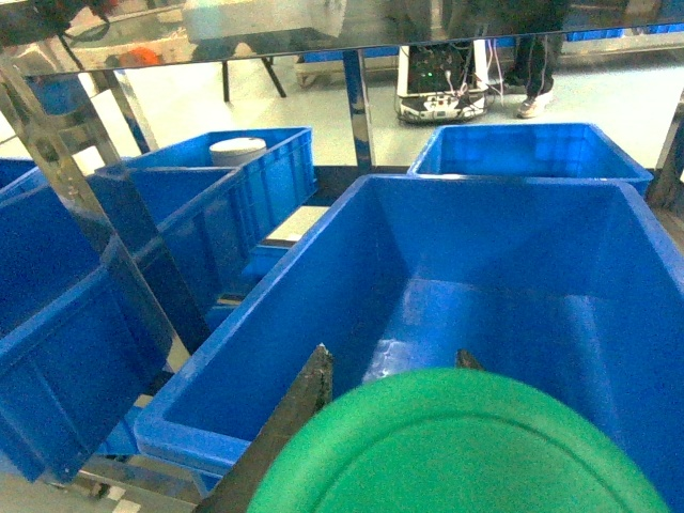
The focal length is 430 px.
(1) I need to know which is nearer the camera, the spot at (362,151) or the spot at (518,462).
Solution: spot at (518,462)
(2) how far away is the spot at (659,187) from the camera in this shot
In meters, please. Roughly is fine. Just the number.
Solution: 0.88
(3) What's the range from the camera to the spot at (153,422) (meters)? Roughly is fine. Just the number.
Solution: 0.26
